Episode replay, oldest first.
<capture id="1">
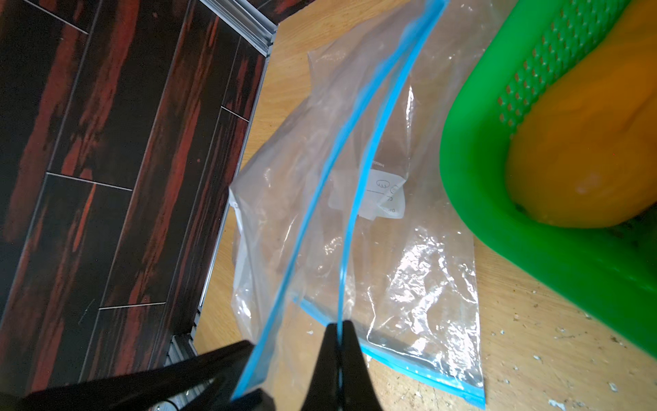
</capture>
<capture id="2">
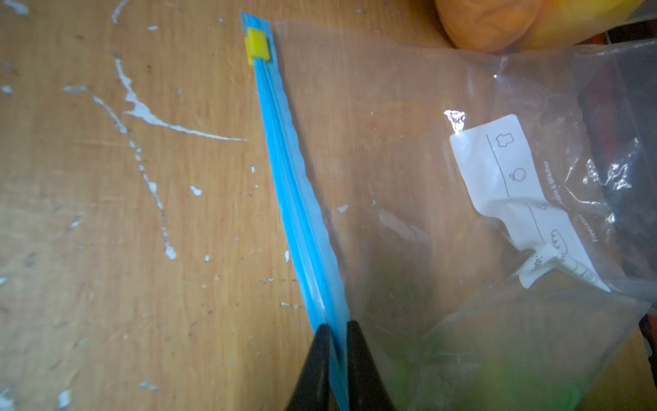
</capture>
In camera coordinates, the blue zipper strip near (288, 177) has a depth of 11.1 cm.
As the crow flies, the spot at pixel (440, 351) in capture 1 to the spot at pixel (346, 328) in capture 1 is 16.7 cm.
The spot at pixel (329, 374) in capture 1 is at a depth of 6.6 cm.
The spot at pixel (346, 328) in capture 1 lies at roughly 8.3 cm from the camera.
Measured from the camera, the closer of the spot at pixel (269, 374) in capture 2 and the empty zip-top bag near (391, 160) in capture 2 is the spot at pixel (269, 374) in capture 2.
